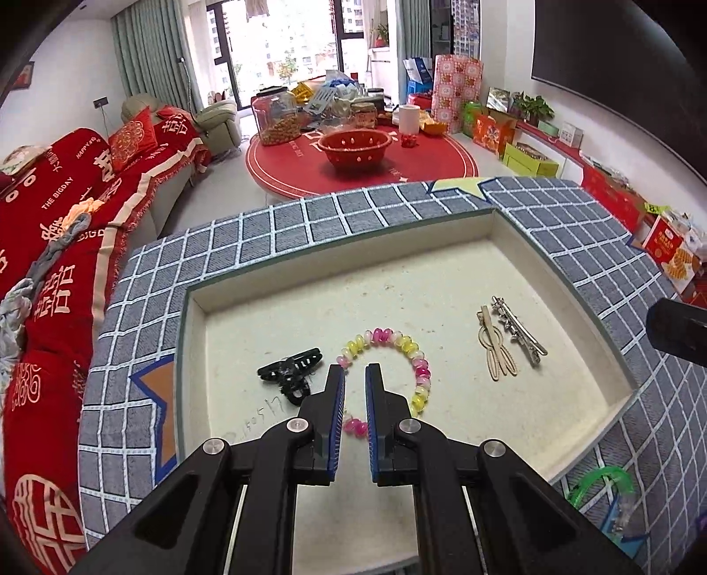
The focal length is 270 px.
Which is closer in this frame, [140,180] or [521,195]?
[521,195]

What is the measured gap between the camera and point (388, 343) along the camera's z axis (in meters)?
0.184

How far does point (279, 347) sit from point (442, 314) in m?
0.123

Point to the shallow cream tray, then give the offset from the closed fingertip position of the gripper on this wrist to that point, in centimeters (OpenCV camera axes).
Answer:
[336, 274], offset (-1.7, -5.8, 9.6)

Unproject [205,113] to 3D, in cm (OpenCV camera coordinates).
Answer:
(-123.0, -153.3, 156.3)

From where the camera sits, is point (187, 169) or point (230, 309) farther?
point (187, 169)

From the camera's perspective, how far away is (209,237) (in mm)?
290

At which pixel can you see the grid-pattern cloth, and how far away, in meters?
(398,212), 0.288 meters

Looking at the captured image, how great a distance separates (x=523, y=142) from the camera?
1.526 meters

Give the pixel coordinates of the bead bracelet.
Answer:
(398, 350)

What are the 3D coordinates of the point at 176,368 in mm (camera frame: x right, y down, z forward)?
(-118, 43, 147)

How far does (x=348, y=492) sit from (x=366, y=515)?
0.018 meters

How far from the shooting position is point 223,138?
173.8 centimetres

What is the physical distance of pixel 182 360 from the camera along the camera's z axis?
0.156 metres

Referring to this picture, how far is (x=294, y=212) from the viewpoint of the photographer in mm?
303

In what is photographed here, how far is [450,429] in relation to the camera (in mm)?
145

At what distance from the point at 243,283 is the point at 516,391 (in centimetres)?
21.8

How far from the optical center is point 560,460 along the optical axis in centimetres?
11.9

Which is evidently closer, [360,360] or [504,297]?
[360,360]

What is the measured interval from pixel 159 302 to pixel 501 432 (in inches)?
12.70
